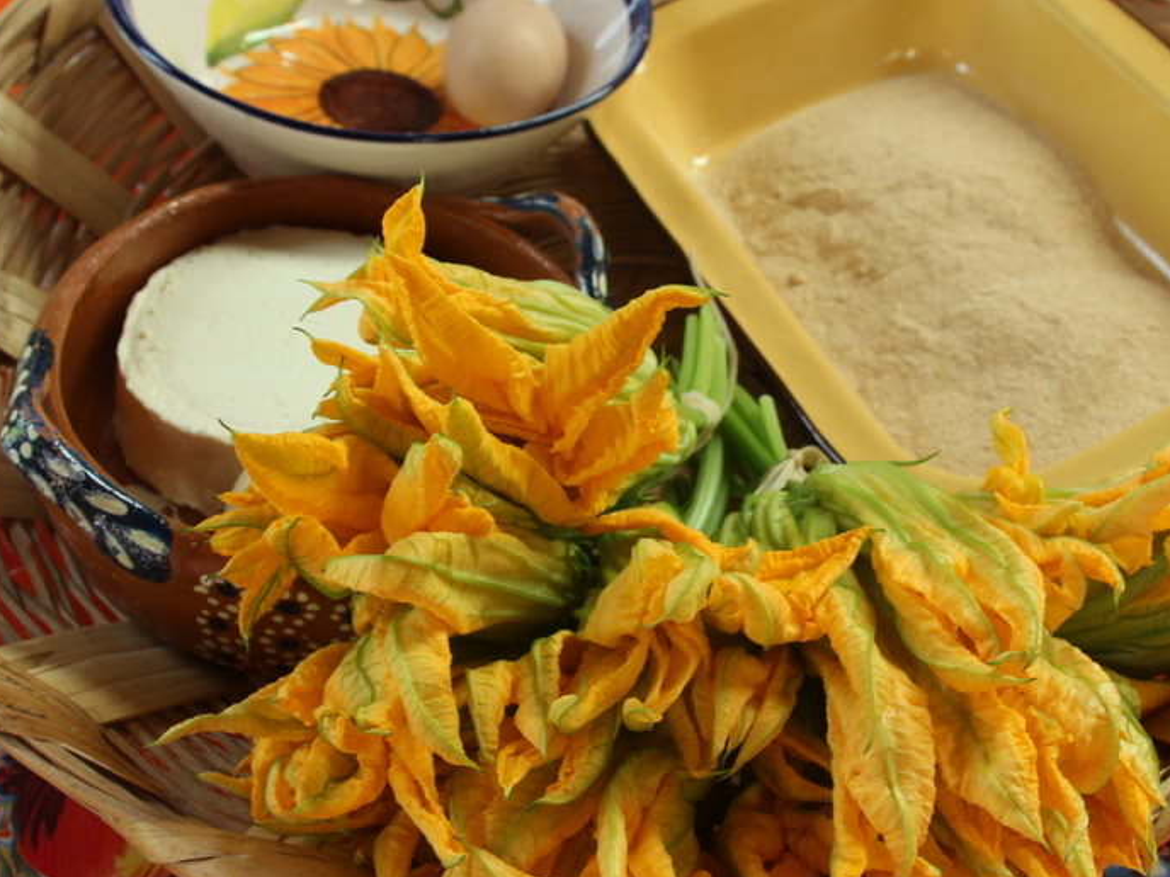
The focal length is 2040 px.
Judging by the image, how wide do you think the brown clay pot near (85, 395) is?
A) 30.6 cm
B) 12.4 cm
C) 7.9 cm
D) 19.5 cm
D
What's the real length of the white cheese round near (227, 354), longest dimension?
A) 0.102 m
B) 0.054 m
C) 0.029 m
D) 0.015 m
A
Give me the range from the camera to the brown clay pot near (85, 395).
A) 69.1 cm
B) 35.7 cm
A
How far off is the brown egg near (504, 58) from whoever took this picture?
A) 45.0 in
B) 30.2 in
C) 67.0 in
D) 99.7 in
B
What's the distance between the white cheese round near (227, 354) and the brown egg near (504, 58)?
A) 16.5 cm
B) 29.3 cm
A
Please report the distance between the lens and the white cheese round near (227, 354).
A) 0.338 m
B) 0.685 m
B
